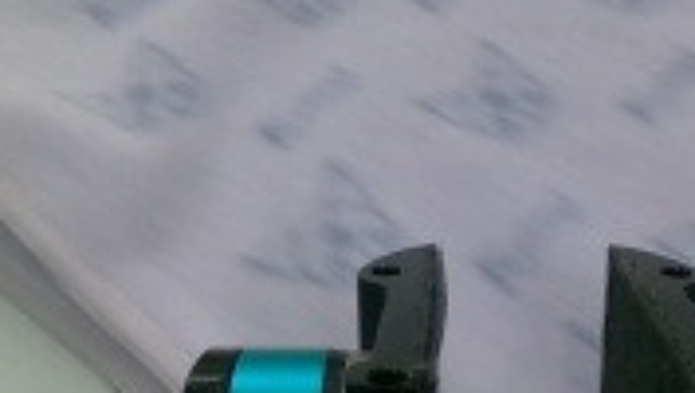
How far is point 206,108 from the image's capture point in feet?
0.667

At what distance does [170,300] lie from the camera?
173 millimetres

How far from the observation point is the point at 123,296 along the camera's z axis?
17.4 centimetres

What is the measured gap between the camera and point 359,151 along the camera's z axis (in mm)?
195

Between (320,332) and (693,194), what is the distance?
0.280 ft

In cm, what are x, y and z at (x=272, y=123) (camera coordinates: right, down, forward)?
(-1.6, -1.6, 20.2)

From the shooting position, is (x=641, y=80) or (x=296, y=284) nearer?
(x=296, y=284)

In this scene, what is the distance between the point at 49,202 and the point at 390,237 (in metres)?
0.070

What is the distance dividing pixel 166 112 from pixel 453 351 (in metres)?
0.088

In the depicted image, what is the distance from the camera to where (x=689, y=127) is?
0.624 feet

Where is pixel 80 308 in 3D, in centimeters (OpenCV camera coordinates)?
(-5.3, 2.3, 17.6)

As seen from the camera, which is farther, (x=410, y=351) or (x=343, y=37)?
(x=343, y=37)

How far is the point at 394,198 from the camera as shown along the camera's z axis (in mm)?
186

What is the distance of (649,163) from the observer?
0.185 metres

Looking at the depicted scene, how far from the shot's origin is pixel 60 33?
0.723 feet

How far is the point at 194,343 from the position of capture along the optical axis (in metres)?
0.166

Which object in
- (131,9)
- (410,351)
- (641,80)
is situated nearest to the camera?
(410,351)

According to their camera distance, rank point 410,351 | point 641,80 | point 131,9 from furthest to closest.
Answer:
point 131,9
point 641,80
point 410,351

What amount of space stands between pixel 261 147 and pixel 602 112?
0.079 metres

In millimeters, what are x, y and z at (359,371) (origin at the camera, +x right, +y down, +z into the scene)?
(1, 16, 78)

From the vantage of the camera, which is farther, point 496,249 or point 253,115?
point 253,115

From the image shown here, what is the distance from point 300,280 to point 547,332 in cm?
5.1

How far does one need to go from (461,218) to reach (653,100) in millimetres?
58
